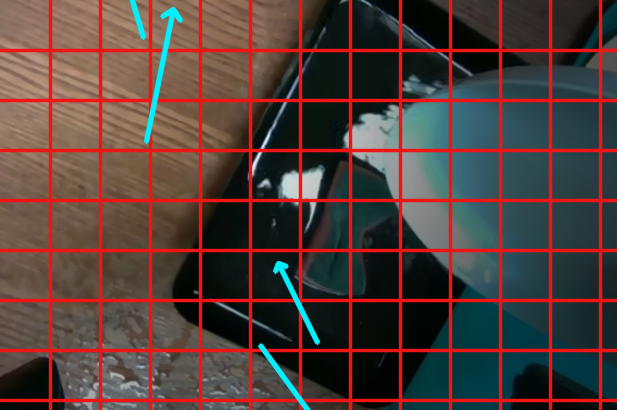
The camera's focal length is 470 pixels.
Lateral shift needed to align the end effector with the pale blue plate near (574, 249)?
144 mm to the right

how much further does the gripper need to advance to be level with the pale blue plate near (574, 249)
132 mm

